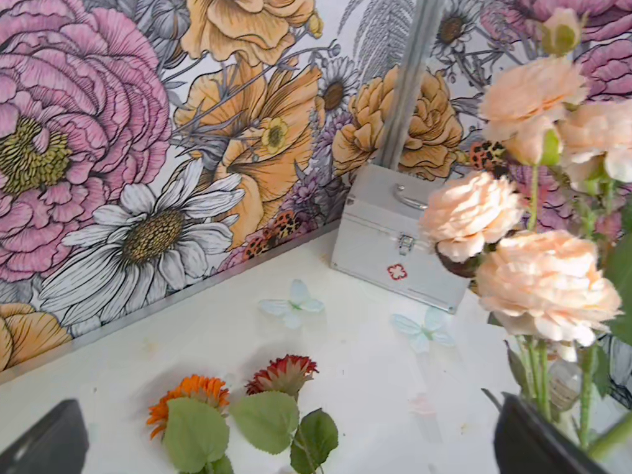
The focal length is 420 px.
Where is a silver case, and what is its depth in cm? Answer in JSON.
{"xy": [380, 241], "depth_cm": 78.5}
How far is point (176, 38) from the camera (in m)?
0.542
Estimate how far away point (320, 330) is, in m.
0.720
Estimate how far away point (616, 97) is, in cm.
64.1
